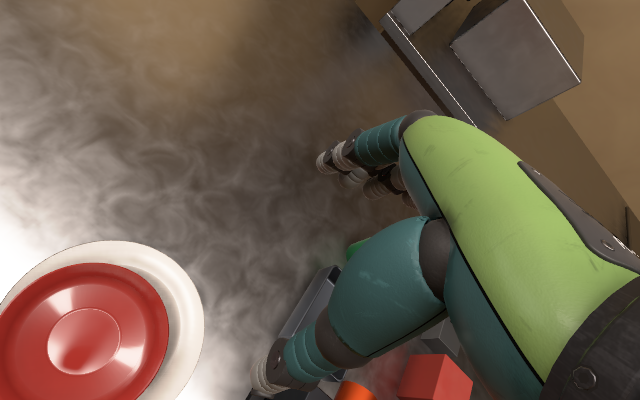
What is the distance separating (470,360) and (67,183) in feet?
1.909

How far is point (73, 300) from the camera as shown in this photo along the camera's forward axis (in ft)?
1.533

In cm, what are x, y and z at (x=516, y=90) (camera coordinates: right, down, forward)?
(67.9, -37.8, 130.9)

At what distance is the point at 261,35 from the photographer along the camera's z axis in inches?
32.89

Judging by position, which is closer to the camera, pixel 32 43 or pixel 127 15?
pixel 32 43

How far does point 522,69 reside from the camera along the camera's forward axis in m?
1.258

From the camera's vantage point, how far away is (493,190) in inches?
3.62

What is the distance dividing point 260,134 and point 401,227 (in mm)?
670

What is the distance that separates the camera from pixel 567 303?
0.224 feet

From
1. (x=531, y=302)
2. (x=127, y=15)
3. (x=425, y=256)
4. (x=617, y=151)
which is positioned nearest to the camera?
(x=531, y=302)

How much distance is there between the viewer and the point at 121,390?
460mm

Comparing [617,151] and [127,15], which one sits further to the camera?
[617,151]

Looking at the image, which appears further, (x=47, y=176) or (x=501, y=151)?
(x=47, y=176)

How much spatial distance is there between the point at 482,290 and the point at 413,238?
0.076 feet

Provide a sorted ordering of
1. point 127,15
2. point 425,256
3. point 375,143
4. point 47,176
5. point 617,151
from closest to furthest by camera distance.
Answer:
point 425,256 < point 375,143 < point 47,176 < point 127,15 < point 617,151

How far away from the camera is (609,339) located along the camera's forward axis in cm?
5.7

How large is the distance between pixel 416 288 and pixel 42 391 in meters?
0.503

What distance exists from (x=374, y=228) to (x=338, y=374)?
1.067 ft

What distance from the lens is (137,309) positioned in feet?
1.650

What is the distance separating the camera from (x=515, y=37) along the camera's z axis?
120.8cm

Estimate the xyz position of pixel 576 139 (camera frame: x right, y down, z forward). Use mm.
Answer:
(1238, -292, 1829)

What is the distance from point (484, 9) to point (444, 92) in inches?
14.68

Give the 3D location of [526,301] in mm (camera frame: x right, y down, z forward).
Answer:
(39, 19, 72)
